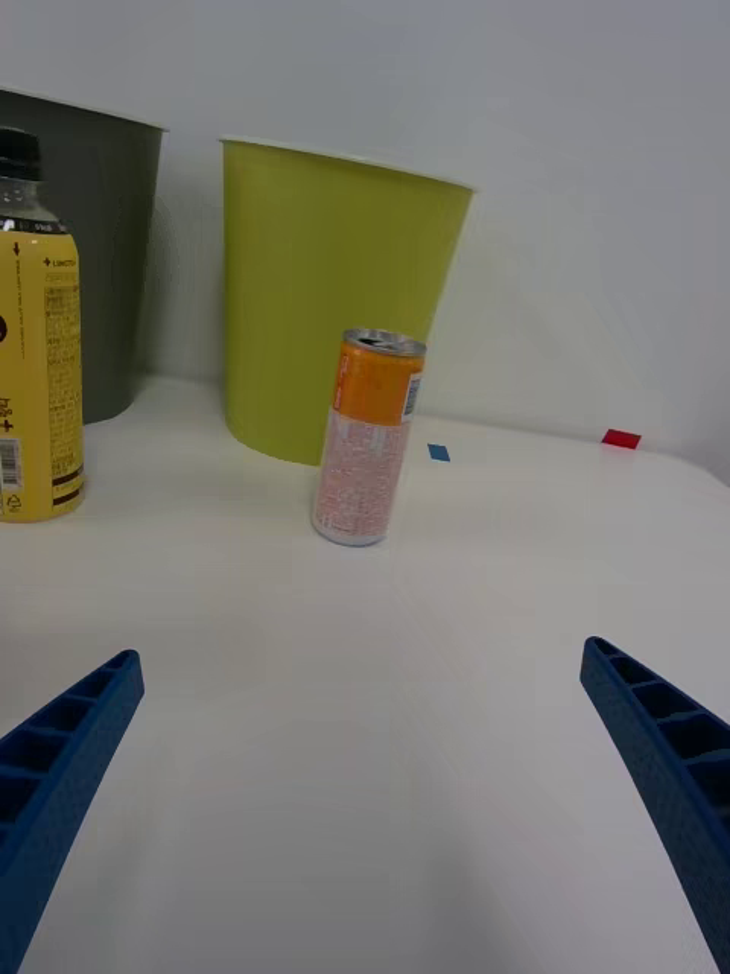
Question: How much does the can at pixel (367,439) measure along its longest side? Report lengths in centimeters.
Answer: 13.9 cm

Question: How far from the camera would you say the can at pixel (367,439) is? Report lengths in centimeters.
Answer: 35.9 cm

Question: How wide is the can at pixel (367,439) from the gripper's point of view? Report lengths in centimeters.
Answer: 5.1 cm

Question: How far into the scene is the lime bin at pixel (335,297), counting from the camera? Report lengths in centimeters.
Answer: 42.7 cm

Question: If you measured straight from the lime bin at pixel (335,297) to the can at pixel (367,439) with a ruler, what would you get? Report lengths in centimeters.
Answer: 12.9 cm

